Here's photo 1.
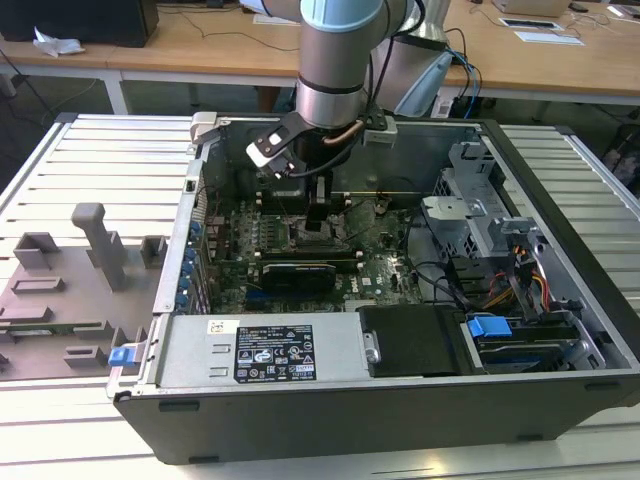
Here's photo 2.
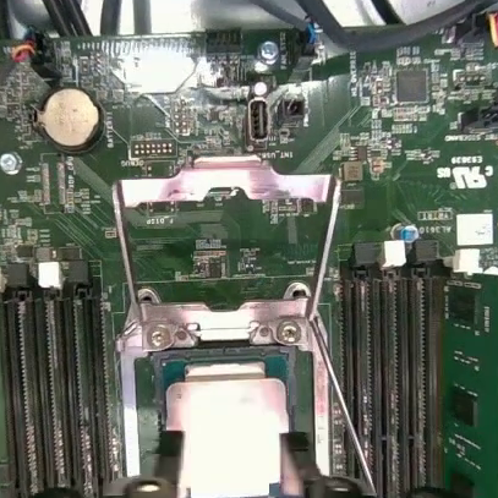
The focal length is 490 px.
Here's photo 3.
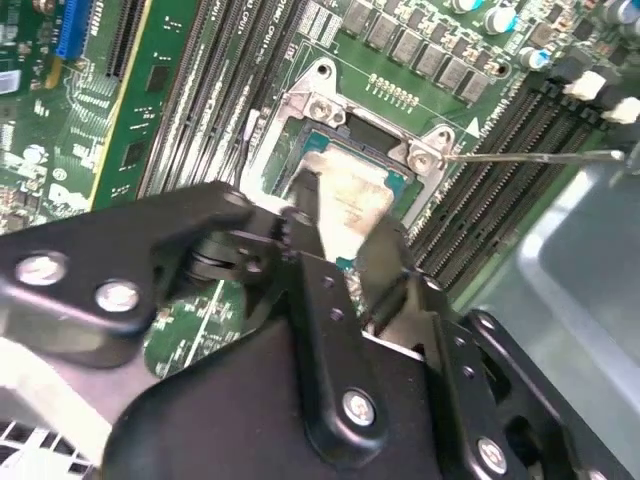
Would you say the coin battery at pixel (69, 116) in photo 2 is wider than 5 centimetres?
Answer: no
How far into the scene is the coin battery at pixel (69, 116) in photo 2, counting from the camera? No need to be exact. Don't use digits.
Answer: seventeen centimetres
